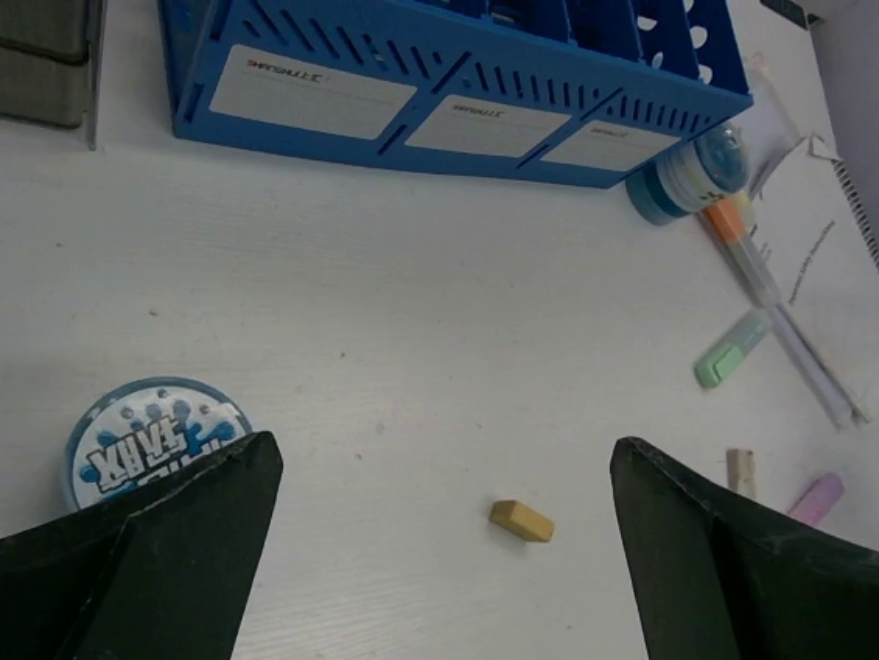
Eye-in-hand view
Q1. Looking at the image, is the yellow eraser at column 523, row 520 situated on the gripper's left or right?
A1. right

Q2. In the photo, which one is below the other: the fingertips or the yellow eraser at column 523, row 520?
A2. the yellow eraser at column 523, row 520

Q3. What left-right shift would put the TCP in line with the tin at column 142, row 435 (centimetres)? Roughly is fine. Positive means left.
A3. 11

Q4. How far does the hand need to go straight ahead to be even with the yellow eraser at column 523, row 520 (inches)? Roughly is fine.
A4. 3

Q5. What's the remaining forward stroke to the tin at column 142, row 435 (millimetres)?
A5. 36

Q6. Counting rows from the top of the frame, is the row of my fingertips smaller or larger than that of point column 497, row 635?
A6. smaller

